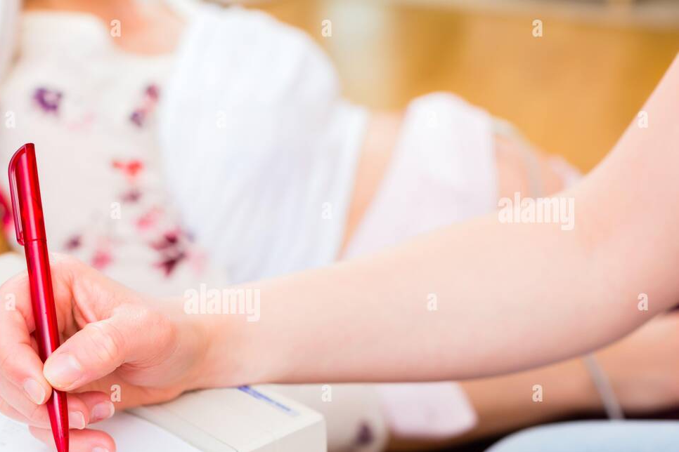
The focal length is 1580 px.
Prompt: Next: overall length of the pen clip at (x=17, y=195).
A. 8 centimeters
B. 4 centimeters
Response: B

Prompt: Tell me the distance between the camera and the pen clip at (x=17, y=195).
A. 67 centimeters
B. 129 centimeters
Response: A

